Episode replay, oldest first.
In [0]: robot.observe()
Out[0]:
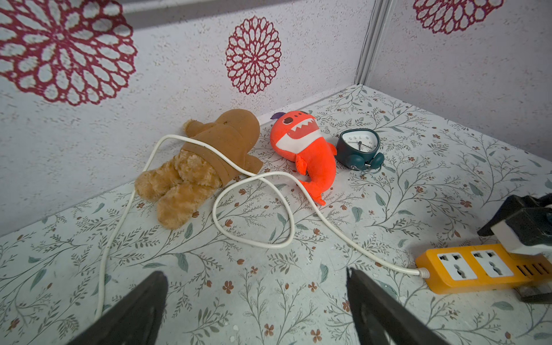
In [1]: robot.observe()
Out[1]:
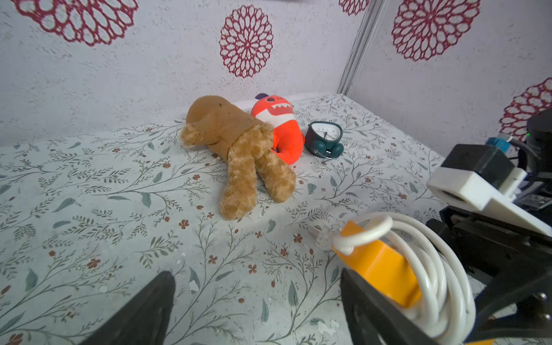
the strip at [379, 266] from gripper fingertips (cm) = 11.1
